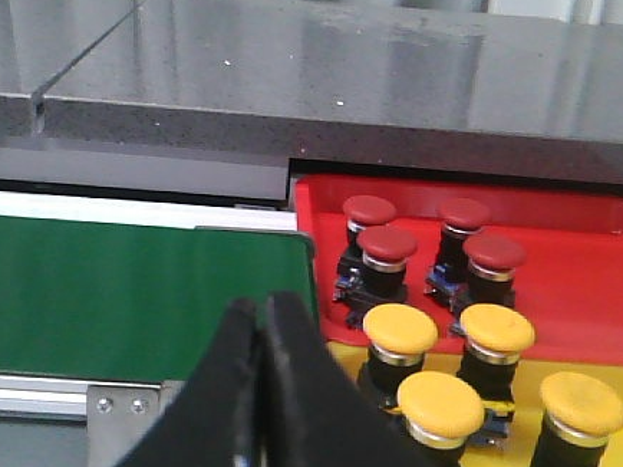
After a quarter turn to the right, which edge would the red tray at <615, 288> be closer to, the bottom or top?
bottom
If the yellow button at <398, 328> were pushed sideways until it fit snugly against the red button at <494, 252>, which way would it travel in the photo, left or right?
right
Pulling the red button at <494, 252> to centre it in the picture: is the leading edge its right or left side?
left
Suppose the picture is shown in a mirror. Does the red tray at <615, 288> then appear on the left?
yes
